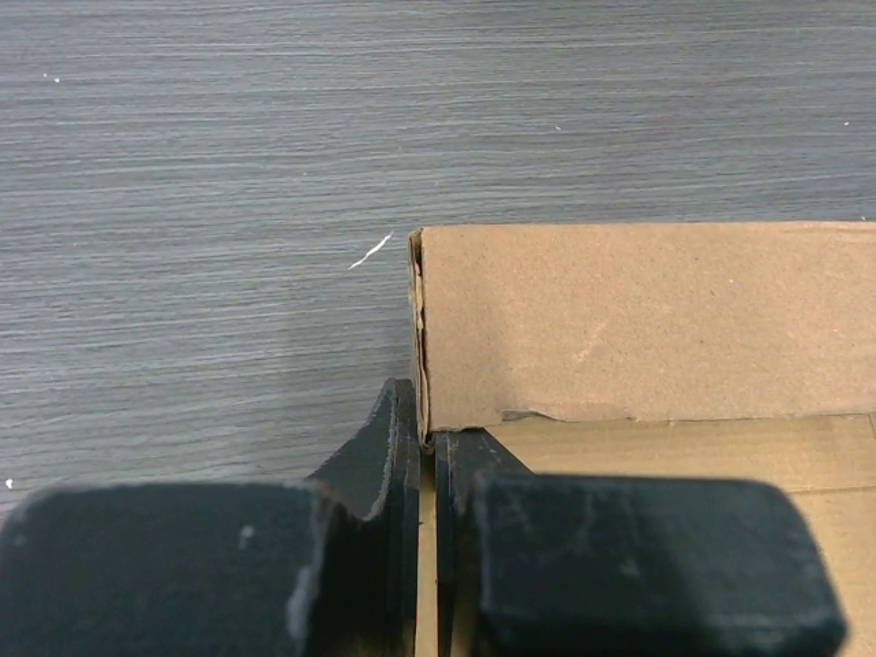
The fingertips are 60 mm off the table.
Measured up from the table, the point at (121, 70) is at 0 mm.
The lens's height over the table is 207 mm.
